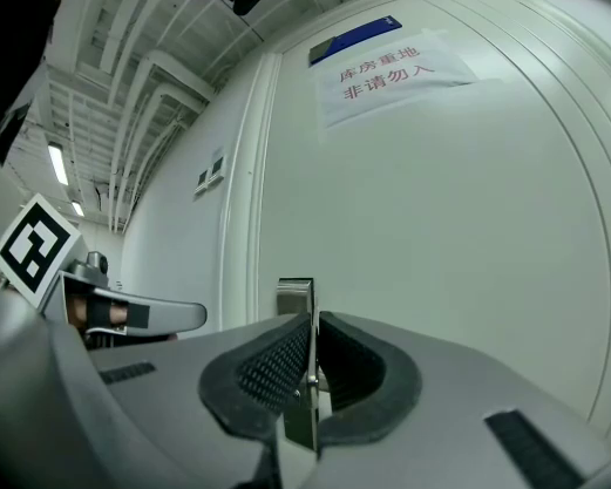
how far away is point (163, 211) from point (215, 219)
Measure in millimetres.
Best guess: 786 millimetres.
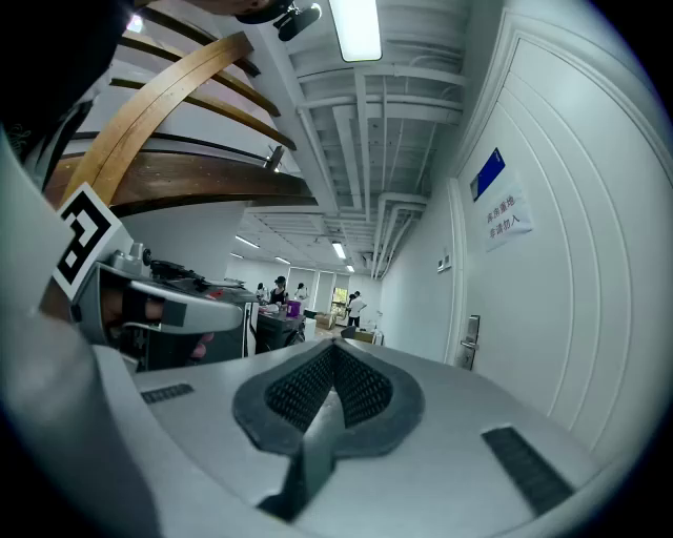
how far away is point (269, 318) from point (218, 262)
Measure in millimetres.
Best guess: 1491 millimetres.
